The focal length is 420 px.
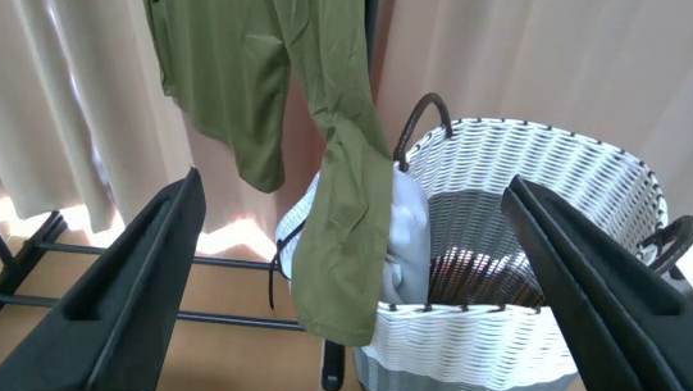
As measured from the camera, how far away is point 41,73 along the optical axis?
0.759m

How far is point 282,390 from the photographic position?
72.9 cm

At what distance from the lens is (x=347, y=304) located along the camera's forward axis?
0.398 meters

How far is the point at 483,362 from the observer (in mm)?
420

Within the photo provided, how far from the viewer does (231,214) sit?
3.279 feet

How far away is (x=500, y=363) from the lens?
0.417 meters

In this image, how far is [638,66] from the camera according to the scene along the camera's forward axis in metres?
0.804

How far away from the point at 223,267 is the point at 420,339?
617 mm

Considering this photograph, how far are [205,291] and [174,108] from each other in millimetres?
384

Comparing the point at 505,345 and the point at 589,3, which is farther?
the point at 589,3

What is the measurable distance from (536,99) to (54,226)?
43.53 inches

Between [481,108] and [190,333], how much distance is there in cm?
71.9

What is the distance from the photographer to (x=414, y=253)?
1.595ft

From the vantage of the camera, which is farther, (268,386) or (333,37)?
(268,386)

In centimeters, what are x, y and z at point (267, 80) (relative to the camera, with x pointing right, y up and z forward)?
(-9.3, 13.5, 49.4)

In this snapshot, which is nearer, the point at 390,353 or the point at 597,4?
the point at 390,353

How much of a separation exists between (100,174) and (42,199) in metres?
0.161

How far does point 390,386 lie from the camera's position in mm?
518

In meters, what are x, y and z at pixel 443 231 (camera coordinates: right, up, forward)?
(0.175, -0.065, 0.758)

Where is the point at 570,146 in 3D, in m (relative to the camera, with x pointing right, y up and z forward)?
(0.351, 0.075, 0.671)

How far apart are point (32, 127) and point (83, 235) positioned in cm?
26.8
